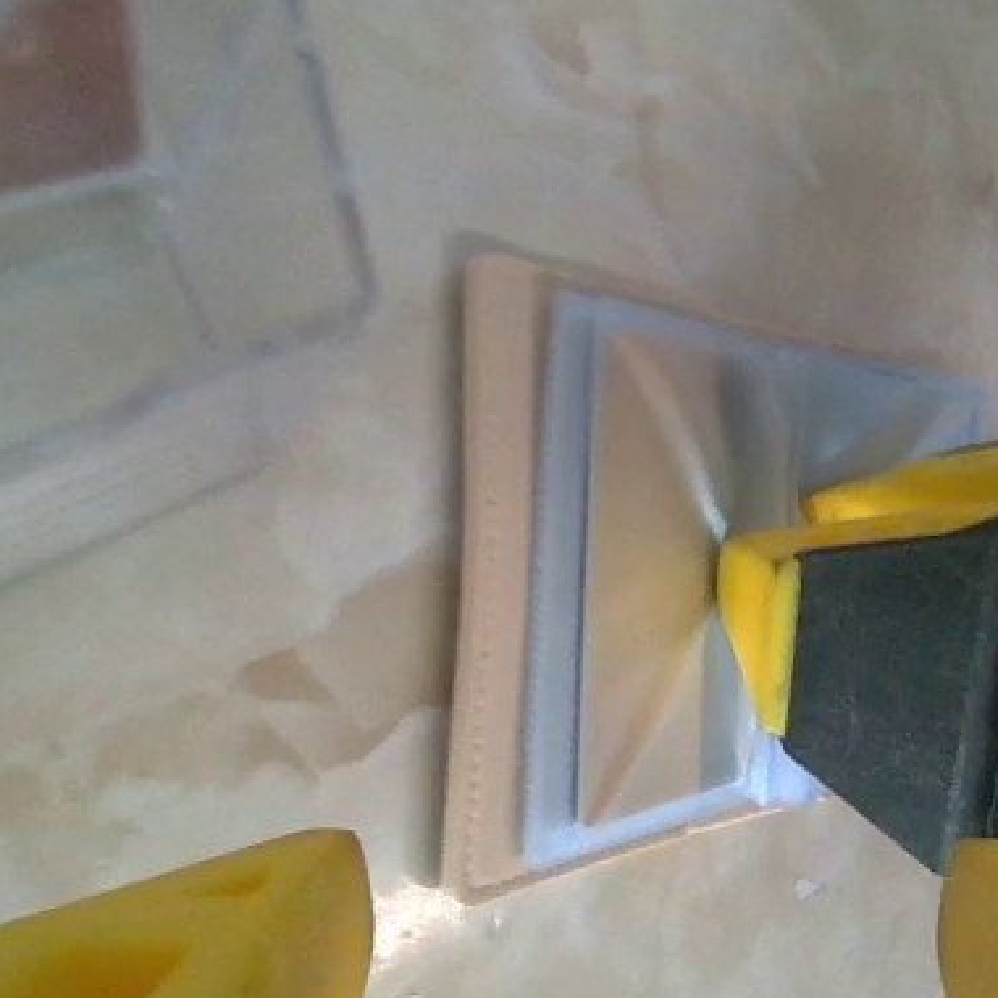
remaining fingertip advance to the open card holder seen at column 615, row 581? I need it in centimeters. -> ~8.9 cm
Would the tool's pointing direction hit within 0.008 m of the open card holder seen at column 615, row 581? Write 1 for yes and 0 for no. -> 0
